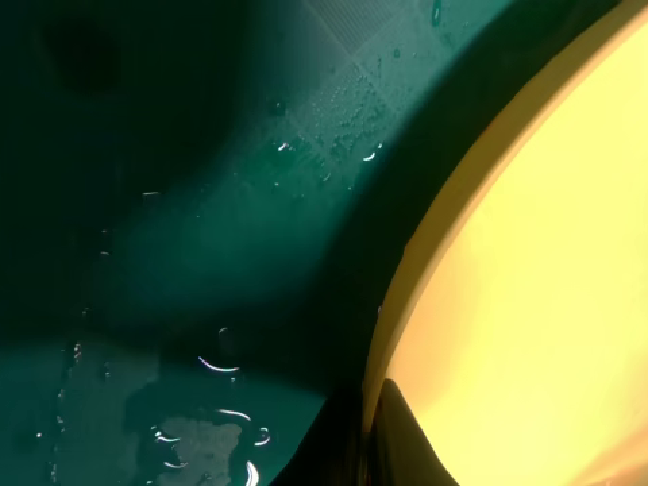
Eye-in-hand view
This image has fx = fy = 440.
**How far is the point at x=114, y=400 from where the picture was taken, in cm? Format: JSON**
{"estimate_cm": 8.9}

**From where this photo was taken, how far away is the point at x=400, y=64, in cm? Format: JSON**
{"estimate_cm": 7.1}

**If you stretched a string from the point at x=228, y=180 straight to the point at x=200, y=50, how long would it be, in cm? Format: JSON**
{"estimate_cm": 1.9}

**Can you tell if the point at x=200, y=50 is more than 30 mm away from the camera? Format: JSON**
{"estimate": true}

